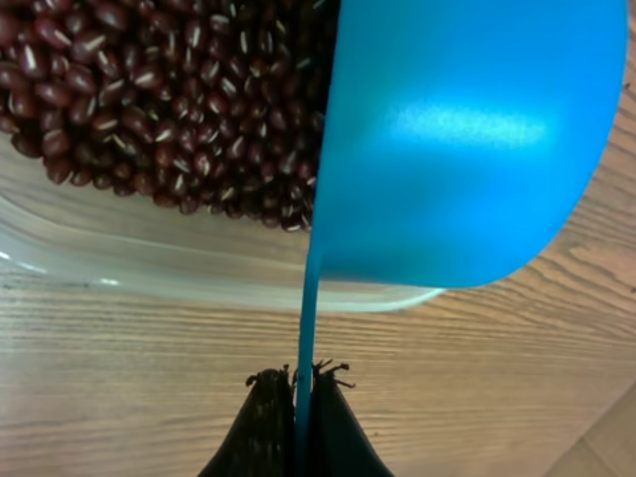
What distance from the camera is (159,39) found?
4.01 inches

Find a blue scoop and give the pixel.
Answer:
(469, 146)

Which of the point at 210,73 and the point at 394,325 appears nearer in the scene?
the point at 210,73

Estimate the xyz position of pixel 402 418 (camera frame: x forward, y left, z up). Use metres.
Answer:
(0.332, -0.065, -0.138)

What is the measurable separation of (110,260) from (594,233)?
0.959ft

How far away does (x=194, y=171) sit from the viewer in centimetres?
11.9

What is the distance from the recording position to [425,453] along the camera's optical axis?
38.1 centimetres

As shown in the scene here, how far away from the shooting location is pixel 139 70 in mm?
101

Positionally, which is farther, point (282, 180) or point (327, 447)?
point (282, 180)

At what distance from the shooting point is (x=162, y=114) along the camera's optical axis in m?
0.109

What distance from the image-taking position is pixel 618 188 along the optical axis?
0.270 metres

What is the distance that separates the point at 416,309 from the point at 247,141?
18.0 centimetres

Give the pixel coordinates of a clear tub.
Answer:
(13, 211)

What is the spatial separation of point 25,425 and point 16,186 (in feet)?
0.436

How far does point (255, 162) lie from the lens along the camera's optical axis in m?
0.124

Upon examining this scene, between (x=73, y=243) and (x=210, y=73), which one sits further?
(x=73, y=243)

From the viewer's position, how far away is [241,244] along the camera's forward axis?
0.645ft

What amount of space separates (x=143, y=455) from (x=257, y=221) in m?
0.167

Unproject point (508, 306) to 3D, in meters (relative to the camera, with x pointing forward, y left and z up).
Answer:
(0.298, -0.131, -0.047)
